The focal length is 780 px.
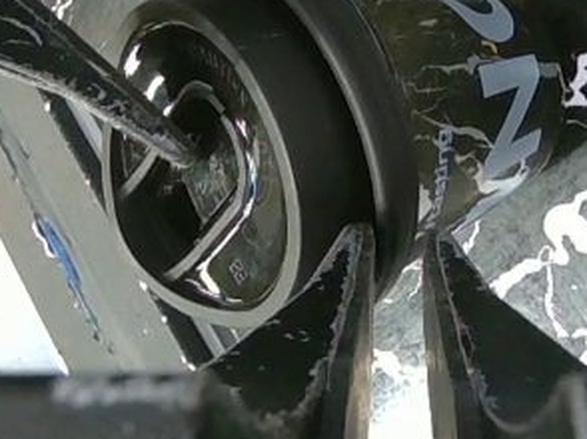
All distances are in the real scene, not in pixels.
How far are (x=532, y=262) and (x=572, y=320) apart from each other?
0.069 feet

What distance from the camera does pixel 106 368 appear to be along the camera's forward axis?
18.17 inches

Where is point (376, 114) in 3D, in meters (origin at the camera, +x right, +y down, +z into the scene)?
(0.015, -0.019, 0.141)

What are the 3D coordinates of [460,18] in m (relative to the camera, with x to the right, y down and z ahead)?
(0.039, -0.047, 0.176)

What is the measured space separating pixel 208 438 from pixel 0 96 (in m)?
0.47

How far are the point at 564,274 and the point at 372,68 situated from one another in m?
0.12

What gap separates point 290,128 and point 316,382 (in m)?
0.07

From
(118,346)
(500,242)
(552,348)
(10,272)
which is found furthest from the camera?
(10,272)

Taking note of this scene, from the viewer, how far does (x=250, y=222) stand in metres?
0.16

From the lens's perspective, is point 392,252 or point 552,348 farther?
point 392,252

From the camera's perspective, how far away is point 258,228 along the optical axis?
15.7 centimetres

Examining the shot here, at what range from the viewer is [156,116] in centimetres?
15.5

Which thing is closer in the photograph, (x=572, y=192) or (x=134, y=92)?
(x=134, y=92)

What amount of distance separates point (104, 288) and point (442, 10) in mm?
310

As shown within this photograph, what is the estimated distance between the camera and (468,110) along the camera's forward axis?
170 millimetres

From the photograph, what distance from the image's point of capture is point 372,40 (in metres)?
0.14

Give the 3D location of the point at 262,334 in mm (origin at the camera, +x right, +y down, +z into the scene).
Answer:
(-3, 13, 96)

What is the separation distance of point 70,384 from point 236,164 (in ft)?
0.39

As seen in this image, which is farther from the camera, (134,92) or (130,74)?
(130,74)

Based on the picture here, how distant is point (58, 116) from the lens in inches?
17.25

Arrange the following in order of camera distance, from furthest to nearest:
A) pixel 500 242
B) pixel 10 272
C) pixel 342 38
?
pixel 10 272 > pixel 500 242 > pixel 342 38

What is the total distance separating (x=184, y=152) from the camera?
16.5 centimetres

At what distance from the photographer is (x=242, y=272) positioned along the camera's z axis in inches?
6.51
